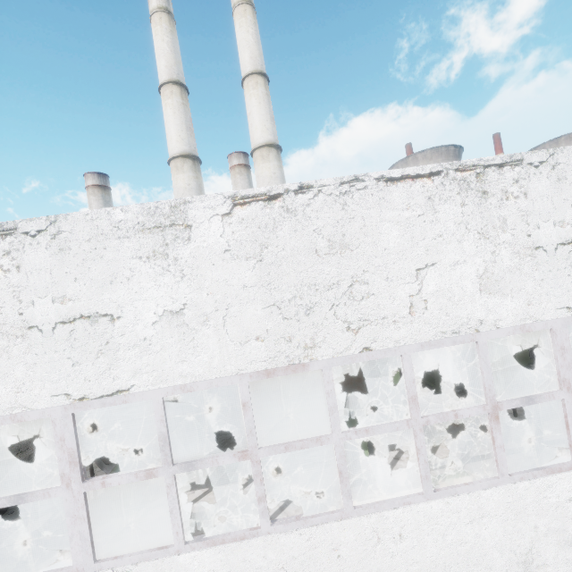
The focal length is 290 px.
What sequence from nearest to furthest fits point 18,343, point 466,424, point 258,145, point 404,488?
point 18,343 → point 404,488 → point 466,424 → point 258,145

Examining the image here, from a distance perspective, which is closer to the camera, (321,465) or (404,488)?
(404,488)

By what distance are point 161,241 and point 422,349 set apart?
443 centimetres

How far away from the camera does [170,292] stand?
4.34 metres

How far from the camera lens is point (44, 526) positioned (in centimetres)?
912

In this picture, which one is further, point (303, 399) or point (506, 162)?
point (303, 399)

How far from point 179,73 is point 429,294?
2850 cm

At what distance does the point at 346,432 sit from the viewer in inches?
177

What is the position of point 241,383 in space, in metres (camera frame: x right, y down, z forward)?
(-0.68, 1.51, 4.41)

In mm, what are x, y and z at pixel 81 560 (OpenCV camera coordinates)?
(-3010, 4050, 4215)

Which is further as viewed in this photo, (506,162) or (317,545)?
(506,162)

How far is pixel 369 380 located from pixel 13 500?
9661mm

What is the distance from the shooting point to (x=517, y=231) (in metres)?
4.70

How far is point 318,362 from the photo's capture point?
449 centimetres

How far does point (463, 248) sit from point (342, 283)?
81.5 inches

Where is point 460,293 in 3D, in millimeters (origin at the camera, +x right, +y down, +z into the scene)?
(2821, 123, 4617)

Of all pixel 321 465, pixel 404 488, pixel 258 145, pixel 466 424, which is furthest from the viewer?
pixel 258 145

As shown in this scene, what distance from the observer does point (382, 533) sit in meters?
4.46

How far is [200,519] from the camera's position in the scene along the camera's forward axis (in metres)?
8.38

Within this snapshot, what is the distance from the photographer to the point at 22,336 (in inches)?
165

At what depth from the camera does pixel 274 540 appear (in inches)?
171

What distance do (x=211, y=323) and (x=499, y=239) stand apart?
15.8 ft

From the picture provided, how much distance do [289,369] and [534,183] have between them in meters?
5.06
